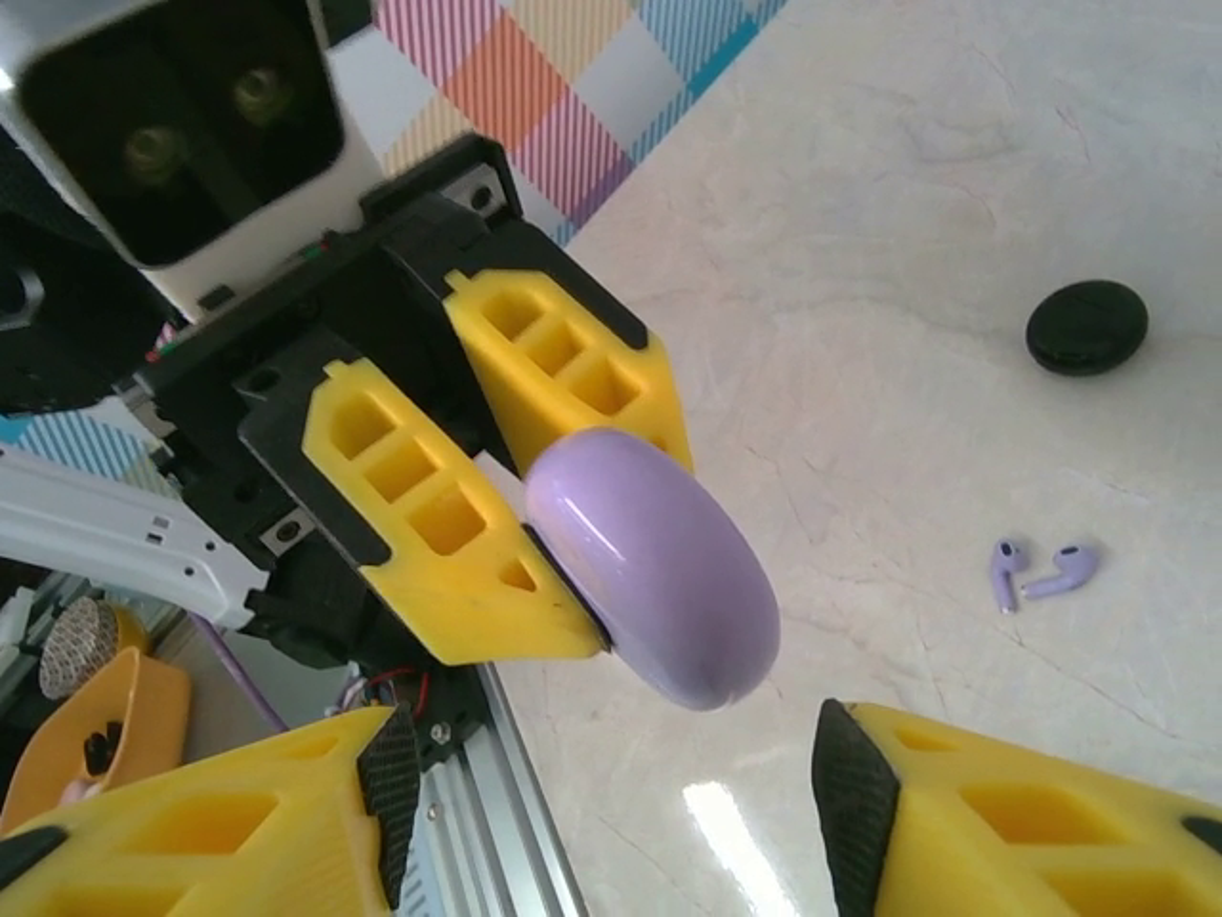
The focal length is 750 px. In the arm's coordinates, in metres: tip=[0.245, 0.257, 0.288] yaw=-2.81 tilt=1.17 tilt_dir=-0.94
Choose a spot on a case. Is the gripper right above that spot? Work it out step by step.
Case: pixel (659, 562)
Spot straight below the gripper: (1044, 901)
Error right in the image: about 0.008 m, after correcting for the viewing angle (in raw pixels, the point is left of the landing spot)
Error up in the image: about 0.024 m
Image right, in the arm's axes = (cos(yaw), sin(yaw)) = (cos(-2.81), sin(-2.81)) = (-0.946, -0.326)
Image up, in the arm's axes = (-sin(yaw), cos(yaw)) = (0.326, -0.946)
Move = error right * image right + error up * image up = 0.008 * (-0.946, -0.326) + 0.024 * (0.326, -0.946) = (0.000, -0.025) m
New position = tip + move = (0.245, 0.257) + (0.000, -0.025) = (0.245, 0.232) m
Length of the move = sqrt(0.000^2 + (-0.025)^2) = 0.025 m
Lined up (within 0.02 m)? 0.025 >= 0.02, so no
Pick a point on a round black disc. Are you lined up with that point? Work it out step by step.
Round black disc: pixel (1085, 325)
Spot straight below the gripper: (1044, 901)
Error right in the image: about 0.094 m
Error up in the image: about 0.227 m
Image right, in the arm's axes = (cos(yaw), sin(yaw)) = (cos(-2.81), sin(-2.81)) = (-0.946, -0.326)
Image up, in the arm's axes = (-sin(yaw), cos(yaw)) = (0.326, -0.946)
Move = error right * image right + error up * image up = 0.094 * (-0.946, -0.326) + 0.227 * (0.326, -0.946) = (-0.015, -0.245) m
New position = tip + move = (0.245, 0.257) + (-0.015, -0.245) = (0.230, 0.012) m
Length of the move = sqrt((-0.015)^2 + (-0.245)^2) = 0.245 m
Lined up (within 0.02 m)? 0.245 >= 0.02, so no
